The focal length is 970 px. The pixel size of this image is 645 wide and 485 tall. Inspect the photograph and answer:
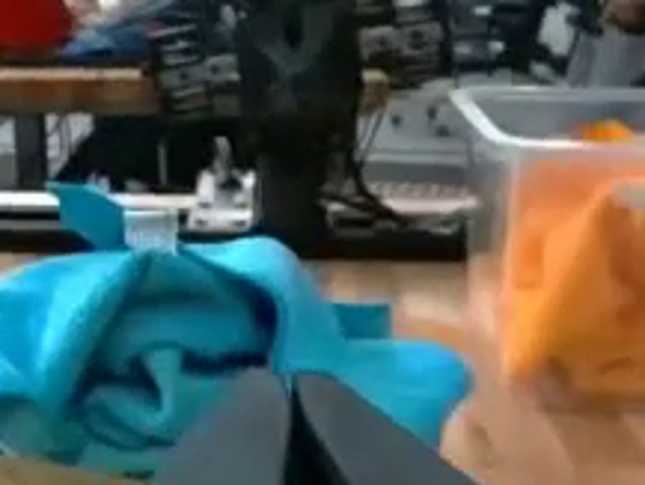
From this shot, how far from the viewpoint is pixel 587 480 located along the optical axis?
1.528 feet

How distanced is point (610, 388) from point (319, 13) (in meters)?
0.266

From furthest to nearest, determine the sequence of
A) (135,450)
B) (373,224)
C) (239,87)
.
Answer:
1. (373,224)
2. (239,87)
3. (135,450)

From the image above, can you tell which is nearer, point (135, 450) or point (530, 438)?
point (135, 450)

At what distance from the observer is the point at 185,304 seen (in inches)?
14.04

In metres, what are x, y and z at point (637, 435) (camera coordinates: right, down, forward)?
(0.158, 0.099, 0.510)

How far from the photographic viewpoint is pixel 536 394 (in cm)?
55.0

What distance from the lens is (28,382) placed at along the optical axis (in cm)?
33.4

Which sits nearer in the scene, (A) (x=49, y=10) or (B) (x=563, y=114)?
(B) (x=563, y=114)

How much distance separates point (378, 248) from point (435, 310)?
0.115 m

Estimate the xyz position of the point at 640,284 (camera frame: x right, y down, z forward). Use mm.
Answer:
(164, 22, 527)

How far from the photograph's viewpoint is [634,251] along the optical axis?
20.23 inches

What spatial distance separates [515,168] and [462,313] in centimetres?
19.0

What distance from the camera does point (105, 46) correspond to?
188.8cm

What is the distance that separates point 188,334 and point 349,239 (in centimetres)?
41.8

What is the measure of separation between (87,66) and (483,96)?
138.0cm

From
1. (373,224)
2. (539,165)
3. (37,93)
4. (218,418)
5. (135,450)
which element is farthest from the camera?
(37,93)

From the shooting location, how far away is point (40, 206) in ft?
2.716

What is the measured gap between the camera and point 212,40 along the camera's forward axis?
0.599 meters

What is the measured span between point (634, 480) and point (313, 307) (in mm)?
193

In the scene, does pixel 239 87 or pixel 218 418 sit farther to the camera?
pixel 239 87

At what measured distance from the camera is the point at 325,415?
0.091 metres

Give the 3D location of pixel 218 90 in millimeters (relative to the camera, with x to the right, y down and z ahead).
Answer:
(-67, -96, 606)
